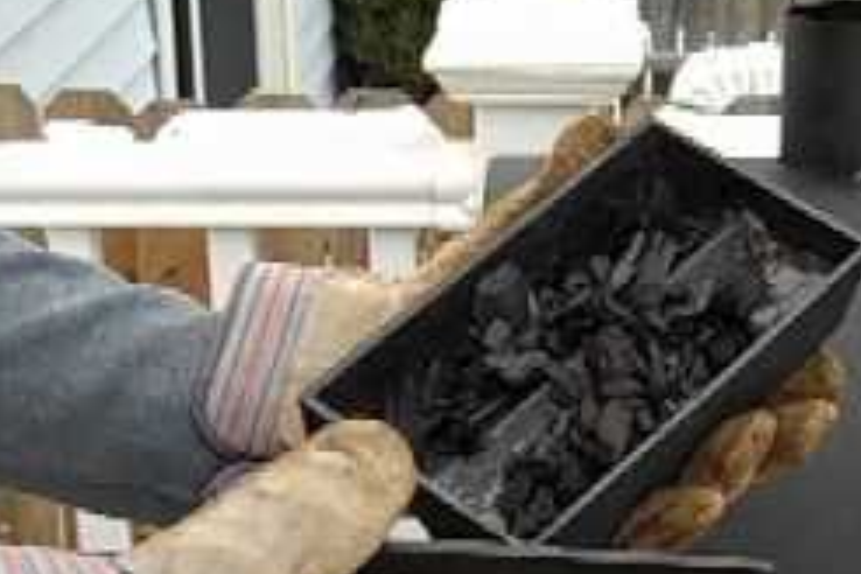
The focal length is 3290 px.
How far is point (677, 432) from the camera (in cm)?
121.1
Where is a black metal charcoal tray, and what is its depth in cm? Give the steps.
Position in the image: (589, 236)
Endpoints: (316, 418), (834, 222)
Span in the image = √((834 - 316)² + (418 - 222)²) = 554 px
Real span ≈ 21.3 cm
Depth = focal length × real span / span in the image = 3290 × 21.3 / 554 = 126.5 cm
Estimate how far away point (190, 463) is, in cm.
142.6
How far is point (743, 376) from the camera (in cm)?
122.7
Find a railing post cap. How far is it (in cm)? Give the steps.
Position in the image: (537, 36)
Endpoints: (432, 40), (645, 33)
Span in the image = √((645 - 432)² + (40 - 33)²) = 213 px
Real span ≈ 11.7 cm
Depth = focal length × real span / span in the image = 3290 × 11.7 / 213 = 180.7 cm
